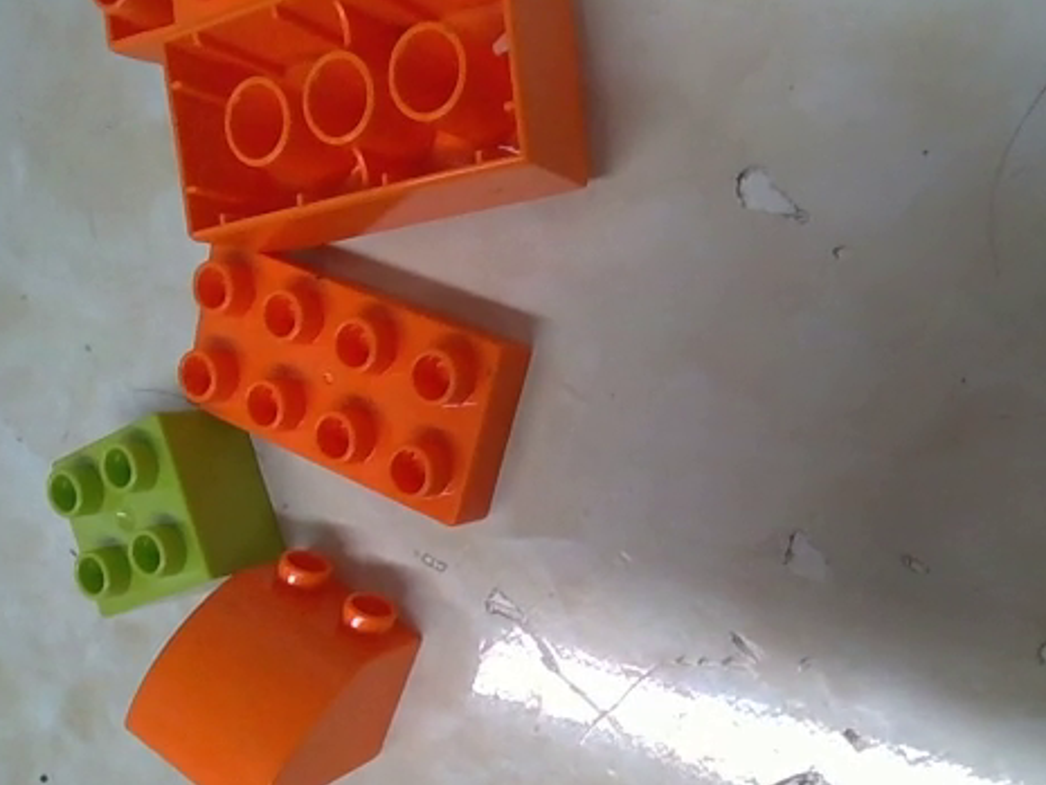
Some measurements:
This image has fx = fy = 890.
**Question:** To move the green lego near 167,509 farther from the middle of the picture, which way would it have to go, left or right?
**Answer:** left

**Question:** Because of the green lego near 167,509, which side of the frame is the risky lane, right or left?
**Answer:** left

